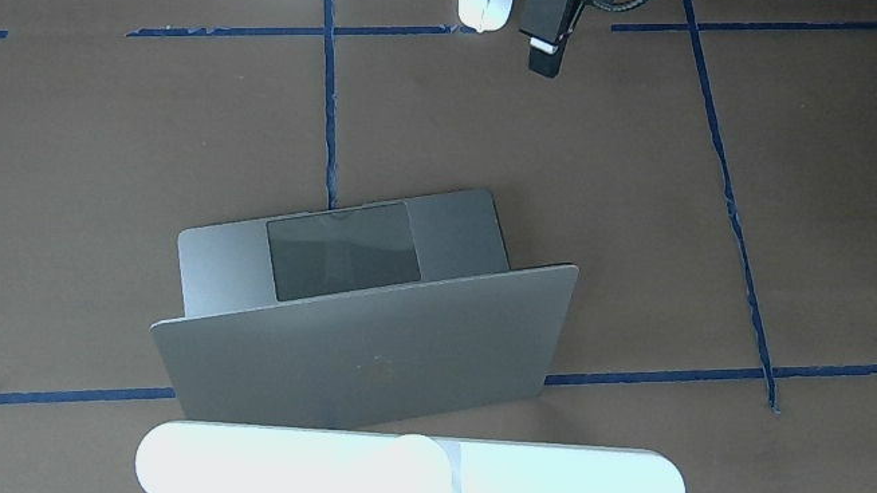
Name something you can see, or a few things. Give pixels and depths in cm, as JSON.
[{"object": "grey laptop", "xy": [396, 312], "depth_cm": 66.4}]
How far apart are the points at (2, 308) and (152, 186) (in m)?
0.18
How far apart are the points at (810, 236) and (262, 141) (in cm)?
55.8
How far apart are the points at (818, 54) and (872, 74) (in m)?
0.06
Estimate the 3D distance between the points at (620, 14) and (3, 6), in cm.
66.9
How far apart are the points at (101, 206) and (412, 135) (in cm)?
31.6
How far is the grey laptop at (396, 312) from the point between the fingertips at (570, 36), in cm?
23.2
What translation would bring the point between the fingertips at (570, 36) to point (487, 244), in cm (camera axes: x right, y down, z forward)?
-3.7, 14.0, 23.0
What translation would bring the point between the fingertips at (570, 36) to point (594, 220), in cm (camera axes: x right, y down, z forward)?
7.3, 11.5, 26.1
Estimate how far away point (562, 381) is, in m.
0.84
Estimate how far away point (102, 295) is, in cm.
86.4
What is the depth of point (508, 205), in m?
0.92
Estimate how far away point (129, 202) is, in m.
0.90
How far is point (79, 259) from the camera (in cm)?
87.8
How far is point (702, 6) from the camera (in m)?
1.03
